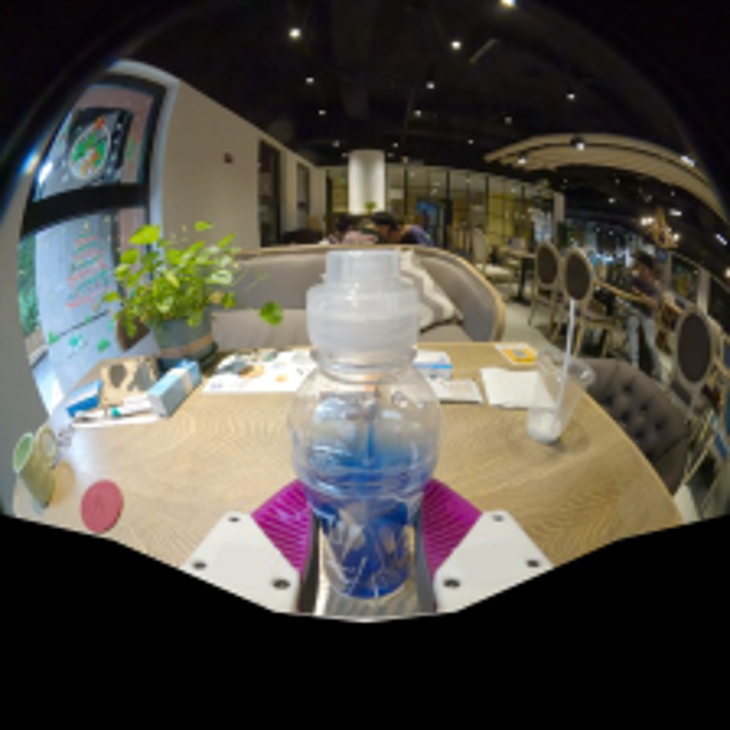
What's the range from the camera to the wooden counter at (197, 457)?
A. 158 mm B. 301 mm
B.
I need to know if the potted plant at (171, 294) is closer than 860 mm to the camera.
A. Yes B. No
A.
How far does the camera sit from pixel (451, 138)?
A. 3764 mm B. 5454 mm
A.
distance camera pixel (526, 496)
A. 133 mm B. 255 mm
B.
